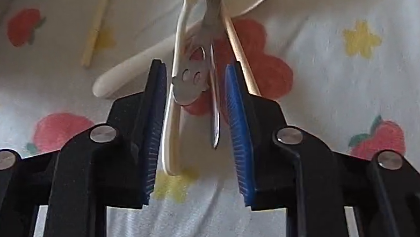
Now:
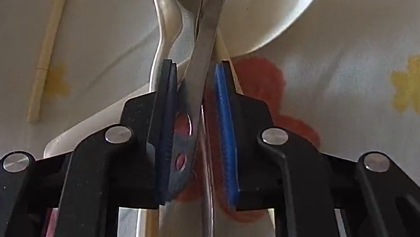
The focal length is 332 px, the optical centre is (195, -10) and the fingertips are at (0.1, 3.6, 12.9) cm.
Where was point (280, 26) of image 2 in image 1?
out of view
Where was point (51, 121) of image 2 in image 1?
[99, 66]
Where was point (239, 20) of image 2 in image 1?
out of view
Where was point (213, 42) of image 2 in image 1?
[218, 9]
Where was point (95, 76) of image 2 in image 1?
[135, 34]
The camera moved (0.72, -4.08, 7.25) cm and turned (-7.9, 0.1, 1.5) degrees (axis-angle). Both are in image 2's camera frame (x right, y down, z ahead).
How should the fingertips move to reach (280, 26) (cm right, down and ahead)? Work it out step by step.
Same point in image 1: out of view, so can't triangulate
Depth ≈ 13.6 cm
Right of the camera = (x - centre x) · depth / focal length = (280 - 195) · 13.6 / 332 = 3.5 cm
Down from the camera = (y - centre y) · depth / focal length = (26 - (-10)) · 13.6 / 332 = 1.5 cm
From the fingertips = (right, down, depth) - fingertips = (3.5, 1.5, 13.6) - (0.1, 3.6, 12.9) = (3.4, -2.1, 0.7) cm
If I closed now, would that point be between the fingertips? no
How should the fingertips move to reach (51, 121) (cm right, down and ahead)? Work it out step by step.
Same point in image 1: (99, 66)
Lens distortion: too large to triangulate
Depth ≈ 14.1 cm
Right of the camera ≈ -7.0 cm
Down from the camera ≈ 6.3 cm
From the fingertips = (right, down, depth) - fingertips = (-7.0, 6.3, 14.1) - (0.1, 3.6, 12.9) = (-7.1, 2.7, 1.2) cm
If I closed now, would that point be between the fingertips? no
